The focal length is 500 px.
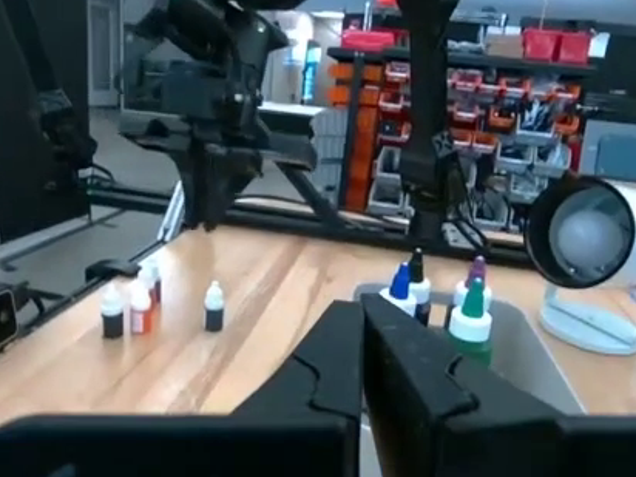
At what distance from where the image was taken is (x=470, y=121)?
7.397 ft

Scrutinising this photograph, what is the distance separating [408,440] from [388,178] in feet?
8.156

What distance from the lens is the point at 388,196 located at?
254.5cm

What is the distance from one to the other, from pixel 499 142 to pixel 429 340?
233.3cm

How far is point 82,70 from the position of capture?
117.37 inches

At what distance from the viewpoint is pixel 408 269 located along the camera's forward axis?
360mm

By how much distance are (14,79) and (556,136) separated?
259.8 cm

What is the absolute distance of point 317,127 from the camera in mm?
2851

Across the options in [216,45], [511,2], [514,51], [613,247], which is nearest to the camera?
[216,45]

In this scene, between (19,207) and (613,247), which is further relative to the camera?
(19,207)

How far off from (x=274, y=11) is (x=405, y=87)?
2.079 metres

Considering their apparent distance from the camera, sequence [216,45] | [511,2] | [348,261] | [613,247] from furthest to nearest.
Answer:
[511,2], [348,261], [613,247], [216,45]

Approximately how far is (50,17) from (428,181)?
8.856 feet

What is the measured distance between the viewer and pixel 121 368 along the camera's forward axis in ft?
1.367

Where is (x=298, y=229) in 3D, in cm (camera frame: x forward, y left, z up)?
(78.8, 3.1, 1.5)

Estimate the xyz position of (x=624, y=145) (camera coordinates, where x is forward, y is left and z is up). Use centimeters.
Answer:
(210.1, -128.6, 39.0)

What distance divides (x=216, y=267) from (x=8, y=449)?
610mm

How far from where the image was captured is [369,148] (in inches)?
103.77

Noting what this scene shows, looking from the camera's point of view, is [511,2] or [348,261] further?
[511,2]

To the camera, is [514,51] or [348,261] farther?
[514,51]

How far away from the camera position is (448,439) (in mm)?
55

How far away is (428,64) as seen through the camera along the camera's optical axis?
0.657 metres

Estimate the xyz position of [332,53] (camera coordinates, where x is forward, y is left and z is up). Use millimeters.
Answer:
(2654, -77, 991)
